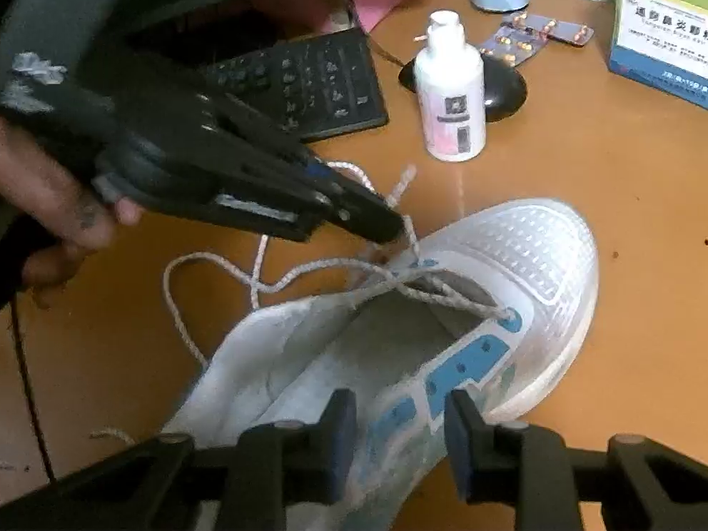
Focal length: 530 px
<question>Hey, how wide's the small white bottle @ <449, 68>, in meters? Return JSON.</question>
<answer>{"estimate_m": 0.045}</answer>
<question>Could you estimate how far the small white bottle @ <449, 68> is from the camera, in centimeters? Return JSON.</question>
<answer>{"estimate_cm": 32.0}</answer>
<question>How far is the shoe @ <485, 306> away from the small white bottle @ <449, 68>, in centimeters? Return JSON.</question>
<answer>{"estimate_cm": 16.9}</answer>
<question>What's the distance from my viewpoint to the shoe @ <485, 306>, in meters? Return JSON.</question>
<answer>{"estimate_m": 0.234}</answer>
